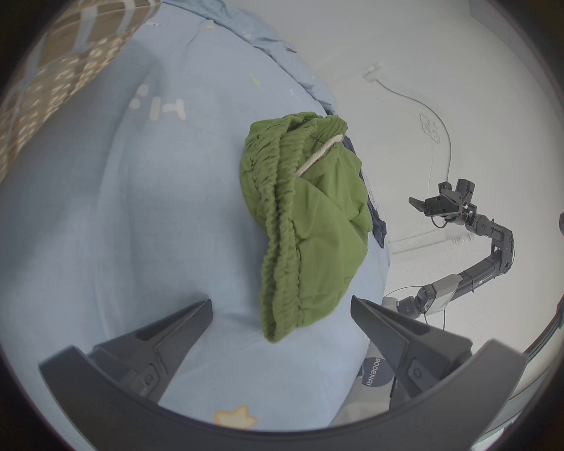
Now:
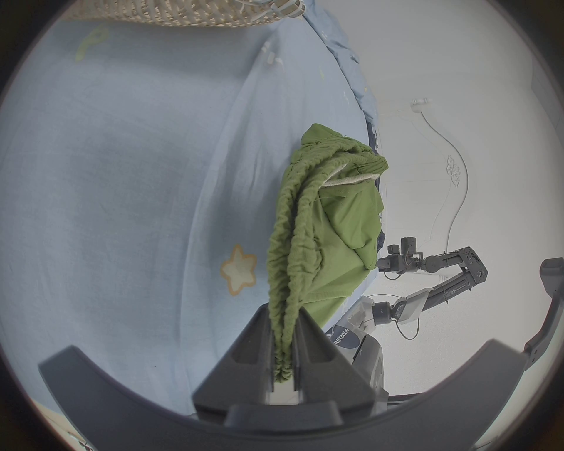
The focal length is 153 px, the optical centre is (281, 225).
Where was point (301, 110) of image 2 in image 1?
[230, 156]
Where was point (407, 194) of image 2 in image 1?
[392, 168]
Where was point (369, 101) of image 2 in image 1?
[321, 88]
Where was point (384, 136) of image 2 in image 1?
[348, 117]
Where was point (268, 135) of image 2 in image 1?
[177, 258]
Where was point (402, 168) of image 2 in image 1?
[378, 144]
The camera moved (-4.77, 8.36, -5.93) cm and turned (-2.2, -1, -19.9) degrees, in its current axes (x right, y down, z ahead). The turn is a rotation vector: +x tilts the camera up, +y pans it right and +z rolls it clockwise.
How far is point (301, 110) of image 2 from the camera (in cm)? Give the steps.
Same point in image 1: (230, 156)
Lens distortion: too large to triangulate
Depth: about 18.3 cm
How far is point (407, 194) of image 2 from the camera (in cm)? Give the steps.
Same point in image 1: (392, 168)
Lens distortion: too large to triangulate
Depth: about 84.0 cm
